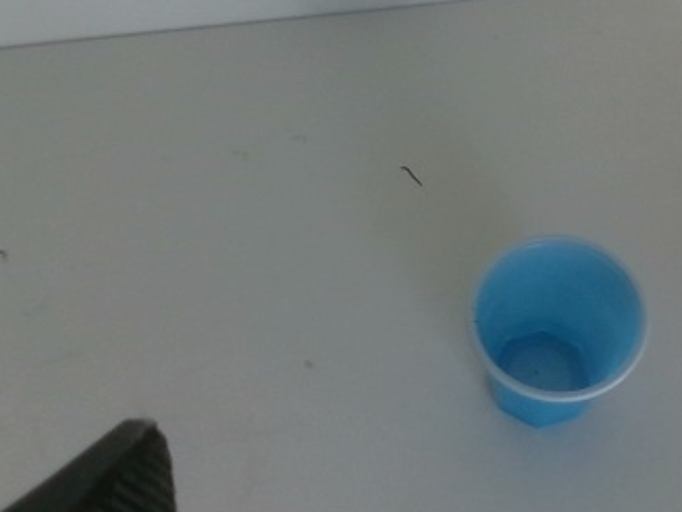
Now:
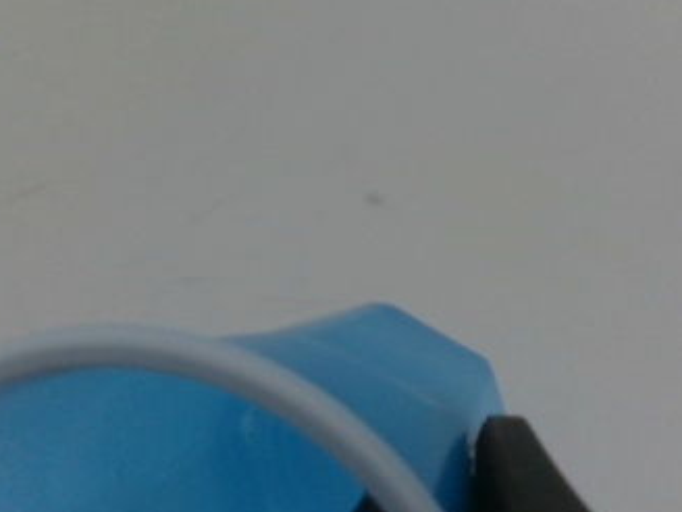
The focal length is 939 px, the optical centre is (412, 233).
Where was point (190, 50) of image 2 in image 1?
[153, 267]
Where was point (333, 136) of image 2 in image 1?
[251, 323]
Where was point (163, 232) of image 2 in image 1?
[120, 388]
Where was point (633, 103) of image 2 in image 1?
[451, 305]
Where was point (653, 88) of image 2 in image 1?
[464, 296]
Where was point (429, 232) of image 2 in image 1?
[314, 386]
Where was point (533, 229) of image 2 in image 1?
[386, 384]
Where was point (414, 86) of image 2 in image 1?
[308, 292]
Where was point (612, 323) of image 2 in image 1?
[438, 446]
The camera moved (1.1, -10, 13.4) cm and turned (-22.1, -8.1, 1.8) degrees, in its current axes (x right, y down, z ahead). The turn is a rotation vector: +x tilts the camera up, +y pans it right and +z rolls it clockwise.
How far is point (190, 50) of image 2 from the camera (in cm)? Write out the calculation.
Same point in image 1: (153, 267)
Lens distortion: small
Without the rotation = (153, 267) rotated by (22.1, 8.1, -1.8) degrees = (277, -99)
Parallax in y = -99 − 50 = -149 px
Pixels from centre = -99 − 233 = -332 px
Depth = (focal length × move down − pixels from centre × move ahead) ÷ parallax = (939 × (-10) − (-332) × 13.4) ÷ (-149) = (-9390 − (-4448.8)) ÷ (-149) = -4941.2 ÷ (-149) = 33.2 cm
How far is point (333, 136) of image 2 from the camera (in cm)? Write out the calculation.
Same point in image 1: (251, 323)
Lens distortion: small
Without the rotation = (251, 323) rotated by (22.1, 8.1, -1.8) degrees = (381, -43)
Parallax in y = -43 − 136 = -179 px
Pixels from centre = -43 − 233 = -276 px
Depth = (focal length × move down − pixels from centre × move ahead) ÷ parallax = (939 × (-10) − (-276) × 13.4) ÷ (-179) = (-9390 − (-3698.4)) ÷ (-179) = -5691.6 ÷ (-179) = 31.8 cm
